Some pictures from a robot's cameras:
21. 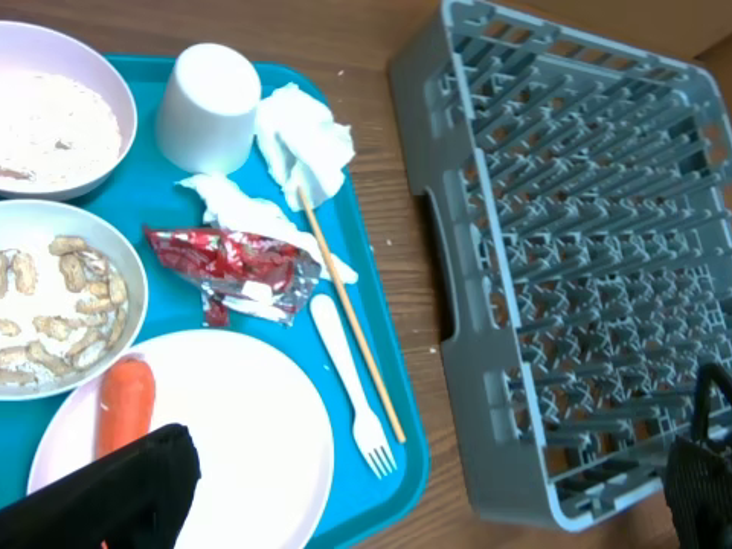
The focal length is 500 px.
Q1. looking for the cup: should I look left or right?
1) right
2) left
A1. 2

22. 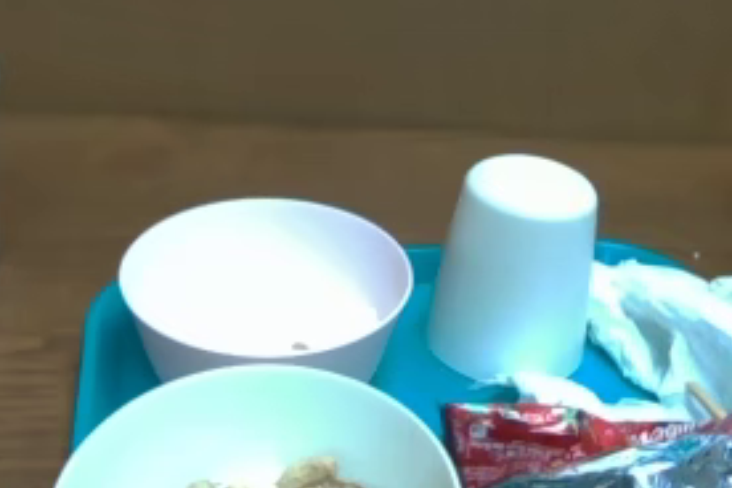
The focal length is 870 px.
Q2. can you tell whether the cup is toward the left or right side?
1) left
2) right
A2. 2

